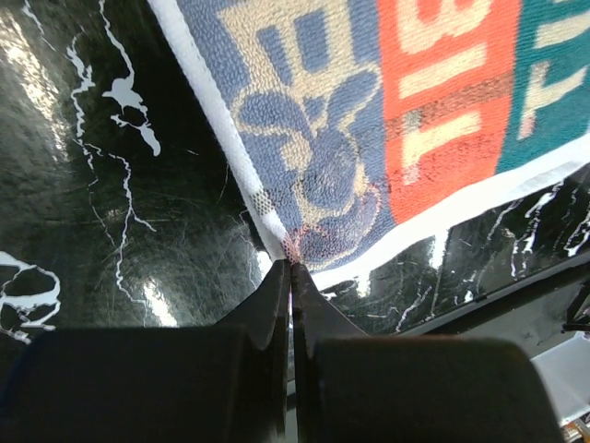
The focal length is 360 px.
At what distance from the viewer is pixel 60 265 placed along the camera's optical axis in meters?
0.133

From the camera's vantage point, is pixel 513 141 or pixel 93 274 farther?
pixel 513 141

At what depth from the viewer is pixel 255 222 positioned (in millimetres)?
146

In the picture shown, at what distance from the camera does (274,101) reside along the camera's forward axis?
0.115 m

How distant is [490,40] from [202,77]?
0.108 meters

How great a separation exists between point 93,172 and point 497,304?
0.305m

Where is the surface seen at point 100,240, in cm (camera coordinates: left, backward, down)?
(7.3, -13.3, 0.6)

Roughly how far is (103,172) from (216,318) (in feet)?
0.300

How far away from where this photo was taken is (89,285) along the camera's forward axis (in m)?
0.143

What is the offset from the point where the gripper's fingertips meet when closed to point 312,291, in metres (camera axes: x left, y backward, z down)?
(-0.007, 0.041, 0.001)

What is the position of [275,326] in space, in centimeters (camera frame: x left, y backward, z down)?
(0.5, -8.2, 2.3)

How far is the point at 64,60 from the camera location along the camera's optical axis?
99mm

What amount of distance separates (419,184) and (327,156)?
2.05 inches

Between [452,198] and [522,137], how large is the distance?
0.041 metres

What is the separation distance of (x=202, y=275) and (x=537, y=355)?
16.07 inches

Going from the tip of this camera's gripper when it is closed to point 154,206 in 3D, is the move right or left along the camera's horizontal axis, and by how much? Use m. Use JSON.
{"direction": "left", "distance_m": 0.051}

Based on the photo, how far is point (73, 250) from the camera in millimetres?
132

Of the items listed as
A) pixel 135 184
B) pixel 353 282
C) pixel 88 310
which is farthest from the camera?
pixel 353 282

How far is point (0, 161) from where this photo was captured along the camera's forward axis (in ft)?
0.352

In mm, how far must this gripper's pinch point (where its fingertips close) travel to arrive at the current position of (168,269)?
53

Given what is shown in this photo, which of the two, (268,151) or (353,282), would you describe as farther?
(353,282)

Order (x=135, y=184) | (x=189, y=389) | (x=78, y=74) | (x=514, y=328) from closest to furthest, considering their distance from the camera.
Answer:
1. (x=189, y=389)
2. (x=78, y=74)
3. (x=135, y=184)
4. (x=514, y=328)

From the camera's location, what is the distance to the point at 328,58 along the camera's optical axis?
11.6 cm

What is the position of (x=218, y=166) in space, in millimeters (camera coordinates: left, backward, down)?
(29, -135, -22)

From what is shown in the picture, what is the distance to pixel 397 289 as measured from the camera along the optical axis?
0.740 feet

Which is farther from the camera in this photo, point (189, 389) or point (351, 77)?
point (351, 77)

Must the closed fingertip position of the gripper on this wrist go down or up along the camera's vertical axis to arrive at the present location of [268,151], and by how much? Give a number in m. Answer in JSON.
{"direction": "up", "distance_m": 0.044}
